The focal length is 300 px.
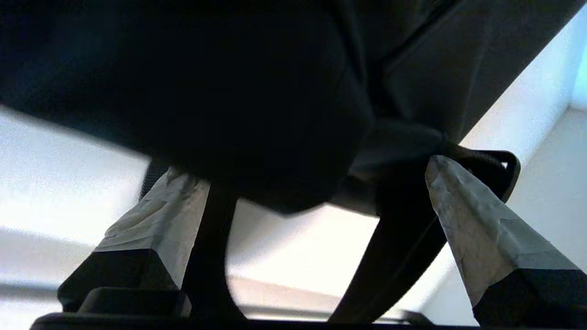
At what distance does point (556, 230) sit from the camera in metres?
0.514

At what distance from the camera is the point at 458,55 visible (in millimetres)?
149

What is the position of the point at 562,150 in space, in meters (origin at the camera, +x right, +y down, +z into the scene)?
(0.508, -0.039, 0.559)

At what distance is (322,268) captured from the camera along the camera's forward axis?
0.324 metres

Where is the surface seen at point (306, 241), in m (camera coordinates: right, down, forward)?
(0.011, 0.073, 0.304)

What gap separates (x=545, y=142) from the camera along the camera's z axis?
578mm

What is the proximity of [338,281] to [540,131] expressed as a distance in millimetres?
508

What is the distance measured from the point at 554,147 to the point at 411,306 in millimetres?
413

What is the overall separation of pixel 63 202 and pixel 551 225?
68.6 cm

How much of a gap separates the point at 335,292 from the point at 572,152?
53.8cm

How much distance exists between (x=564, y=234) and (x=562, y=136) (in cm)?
19.4

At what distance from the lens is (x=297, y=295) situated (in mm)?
327

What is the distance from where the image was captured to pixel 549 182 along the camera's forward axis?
0.548 metres

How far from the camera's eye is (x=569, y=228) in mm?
503

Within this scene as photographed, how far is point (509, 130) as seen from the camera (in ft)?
1.527

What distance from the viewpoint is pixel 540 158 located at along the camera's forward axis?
1.880 feet

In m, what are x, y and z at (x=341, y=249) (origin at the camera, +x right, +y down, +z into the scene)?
(0.051, 0.087, 0.325)
